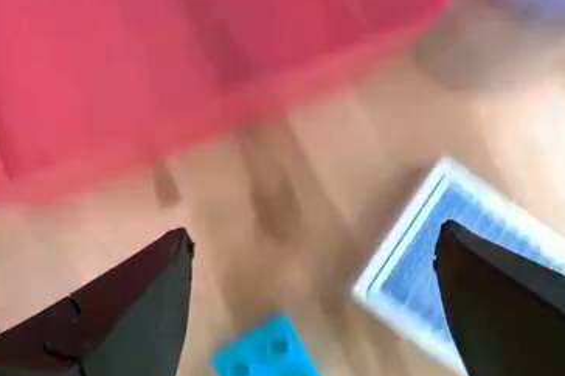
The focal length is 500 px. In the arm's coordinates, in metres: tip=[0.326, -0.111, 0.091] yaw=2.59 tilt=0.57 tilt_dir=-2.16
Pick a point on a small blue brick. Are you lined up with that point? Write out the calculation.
Small blue brick: pixel (267, 375)
Spot straight below the gripper: (297, 263)
Offset right in the picture ≈ -0.012 m
Offset up in the picture ≈ -0.040 m
Picture right, in the arm's axes = (cos(yaw), sin(yaw)) = (cos(2.59), sin(2.59)) = (-0.852, 0.524)
Picture up, in the arm's axes = (-sin(yaw), cos(yaw)) = (-0.524, -0.852)
Move = offset right · picture right + offset up · picture up = -0.012 · (-0.852, 0.524) + (-0.040) · (-0.524, -0.852) = (0.031, 0.028) m
Goal = tip + move = (0.326, -0.111) + (0.031, 0.028) = (0.357, -0.083) m
Length of the move = √(0.031² + 0.028²) = 0.042 m
Lined up (within 0.02 m)? 0.042 ≥ 0.02, so no
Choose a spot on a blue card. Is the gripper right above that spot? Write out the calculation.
Blue card: pixel (416, 269)
Spot straight below the gripper: (297, 263)
Offset right in the picture ≈ 0.045 m
Offset up in the picture ≈ -0.003 m
Picture right, in the arm's axes = (cos(yaw), sin(yaw)) = (cos(2.59), sin(2.59)) = (-0.852, 0.524)
Picture up, in the arm's axes = (-sin(yaw), cos(yaw)) = (-0.524, -0.852)
Move = offset right · picture right + offset up · picture up = 0.045 · (-0.852, 0.524) + (-0.003) · (-0.524, -0.852) = (-0.037, 0.026) m
Goal = tip + move = (0.326, -0.111) + (-0.037, 0.026) = (0.289, -0.085) m
Length of the move = √((-0.037)² + 0.026²) = 0.045 m
Lined up (within 0.02 m)? 0.045 ≥ 0.02, so no
